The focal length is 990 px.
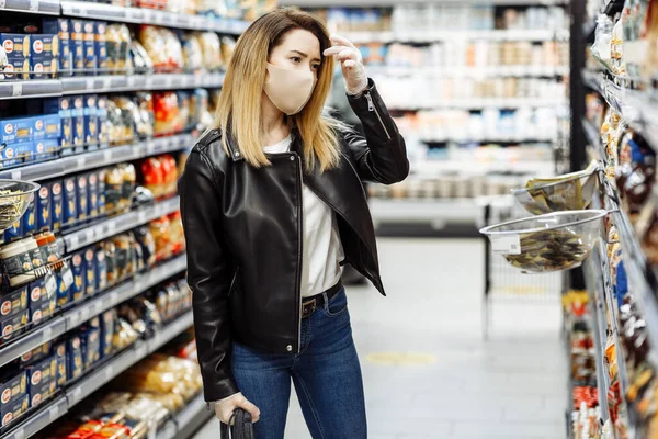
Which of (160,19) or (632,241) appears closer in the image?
(632,241)

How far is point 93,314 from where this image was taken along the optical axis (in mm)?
3973

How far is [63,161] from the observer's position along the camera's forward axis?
371cm

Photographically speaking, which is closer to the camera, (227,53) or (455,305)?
(227,53)

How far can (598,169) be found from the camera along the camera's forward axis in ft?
10.9

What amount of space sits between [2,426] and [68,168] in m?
1.00

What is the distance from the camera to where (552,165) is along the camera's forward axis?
417 inches

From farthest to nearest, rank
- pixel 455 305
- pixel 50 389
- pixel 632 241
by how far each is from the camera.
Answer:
pixel 455 305, pixel 50 389, pixel 632 241

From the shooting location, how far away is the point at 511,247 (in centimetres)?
278

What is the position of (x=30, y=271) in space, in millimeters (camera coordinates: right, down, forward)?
(-990, 173, 3289)

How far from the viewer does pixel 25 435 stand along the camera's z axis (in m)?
3.36

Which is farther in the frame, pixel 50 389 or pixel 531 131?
pixel 531 131

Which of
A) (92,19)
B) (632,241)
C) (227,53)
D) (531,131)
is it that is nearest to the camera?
(632,241)

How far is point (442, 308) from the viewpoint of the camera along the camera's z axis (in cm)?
762

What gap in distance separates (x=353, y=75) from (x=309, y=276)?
567mm

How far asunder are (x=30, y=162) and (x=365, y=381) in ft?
9.27

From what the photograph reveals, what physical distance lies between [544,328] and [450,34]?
461 cm

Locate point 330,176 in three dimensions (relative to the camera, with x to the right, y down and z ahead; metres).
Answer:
(0.00, -0.12, 2.78)

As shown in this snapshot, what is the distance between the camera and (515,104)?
414 inches

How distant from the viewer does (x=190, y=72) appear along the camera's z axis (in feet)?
17.3

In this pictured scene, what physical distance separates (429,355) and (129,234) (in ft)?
8.06

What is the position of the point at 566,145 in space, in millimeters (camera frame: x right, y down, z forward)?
(1703, -531, 7125)

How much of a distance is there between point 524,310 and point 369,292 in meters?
1.39
